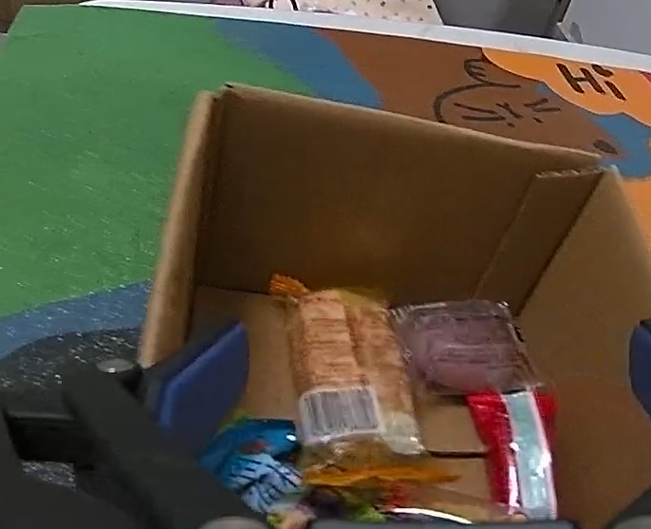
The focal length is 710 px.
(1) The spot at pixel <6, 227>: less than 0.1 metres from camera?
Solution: No.
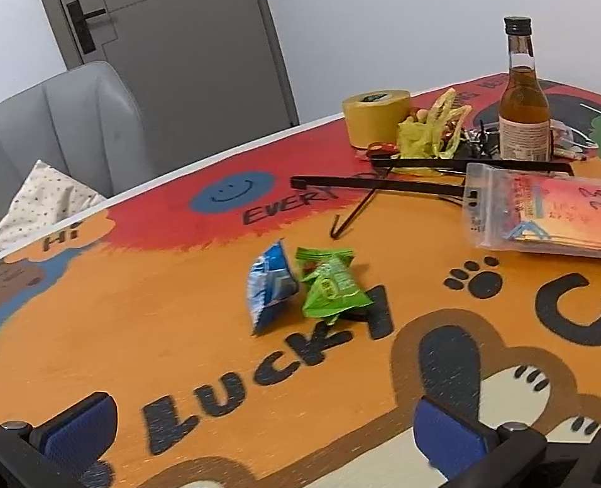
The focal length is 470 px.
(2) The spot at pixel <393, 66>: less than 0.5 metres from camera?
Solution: No.
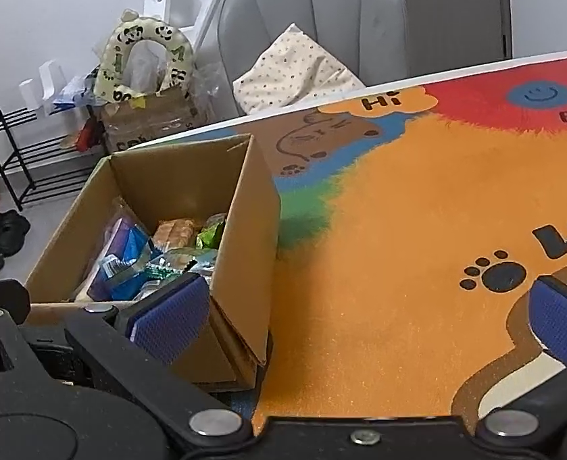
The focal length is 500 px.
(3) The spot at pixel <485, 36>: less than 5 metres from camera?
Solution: Yes.
